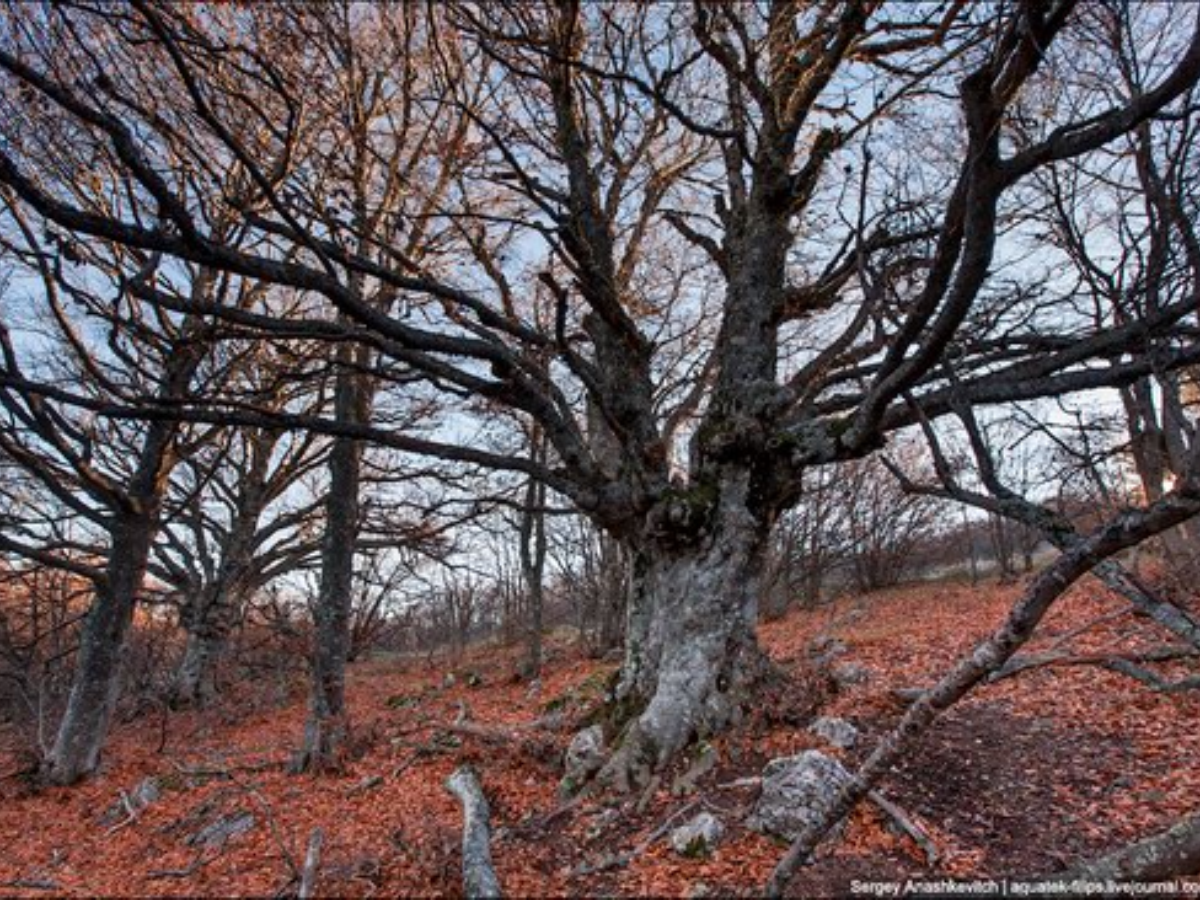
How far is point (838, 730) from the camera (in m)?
4.65
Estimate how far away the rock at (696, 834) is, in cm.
362.1
